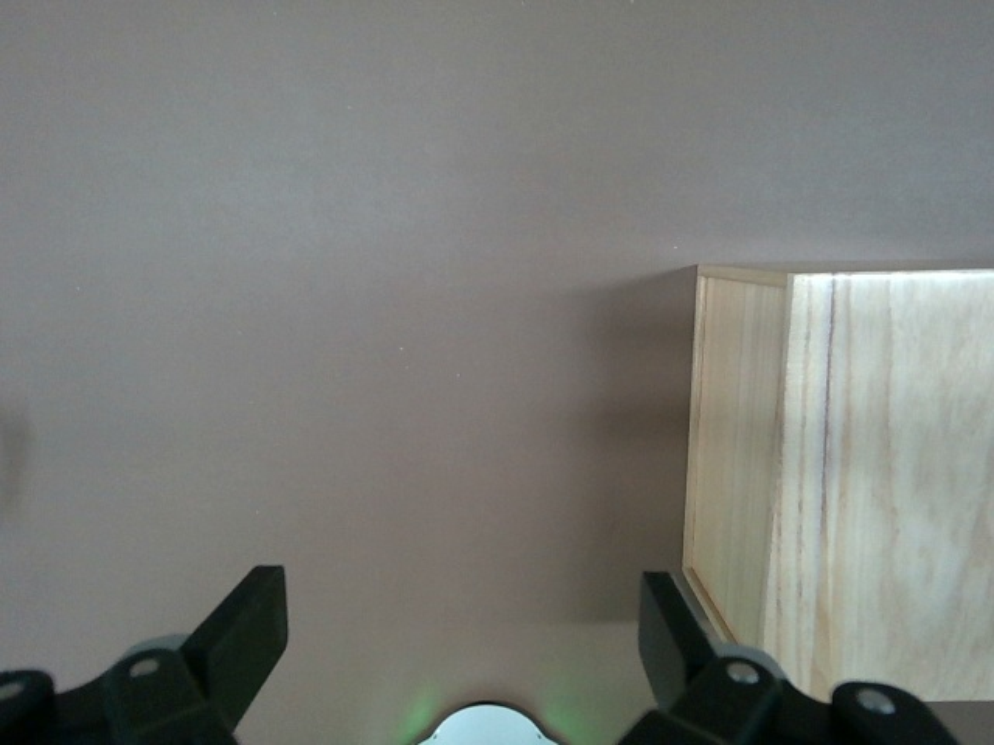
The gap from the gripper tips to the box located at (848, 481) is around 38.5 centimeters.
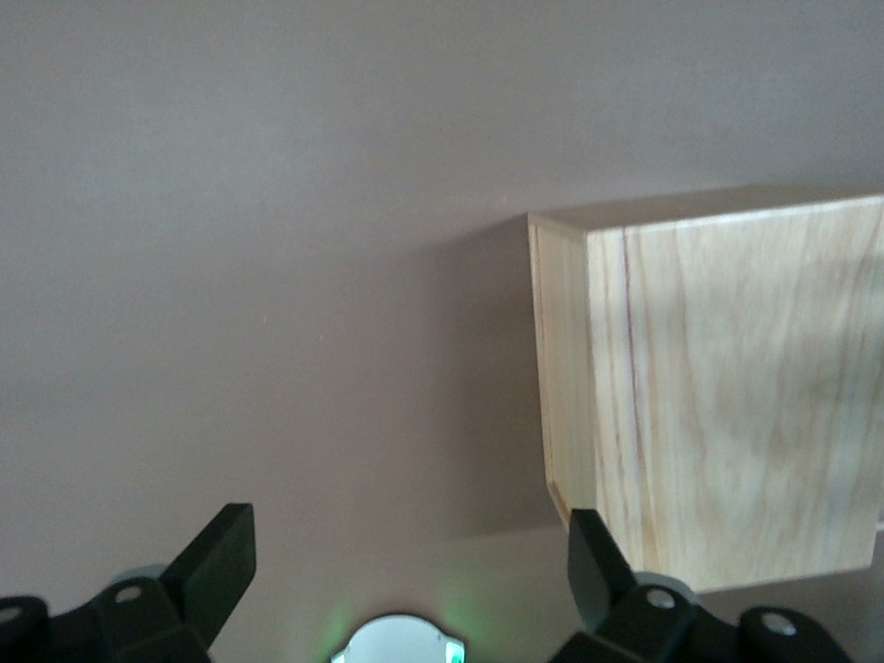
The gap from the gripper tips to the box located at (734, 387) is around 36.4 centimeters.
